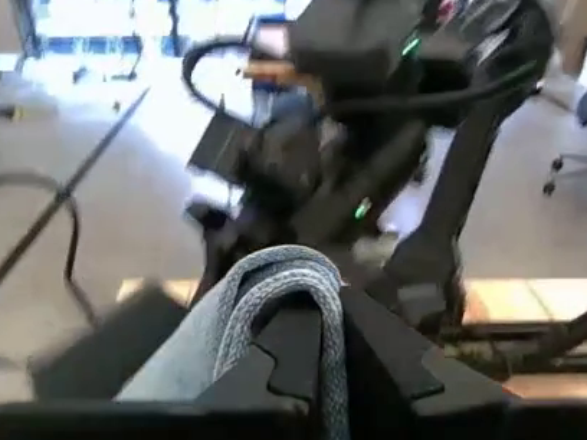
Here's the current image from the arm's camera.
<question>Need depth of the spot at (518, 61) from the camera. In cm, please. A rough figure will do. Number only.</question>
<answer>33</answer>
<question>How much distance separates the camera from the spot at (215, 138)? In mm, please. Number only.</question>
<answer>275</answer>
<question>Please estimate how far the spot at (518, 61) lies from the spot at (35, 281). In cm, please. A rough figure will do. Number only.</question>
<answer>224</answer>
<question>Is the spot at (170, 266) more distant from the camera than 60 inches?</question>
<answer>yes</answer>
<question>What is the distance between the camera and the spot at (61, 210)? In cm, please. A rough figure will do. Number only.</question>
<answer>264</answer>
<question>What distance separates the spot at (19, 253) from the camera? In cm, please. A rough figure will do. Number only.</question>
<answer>225</answer>
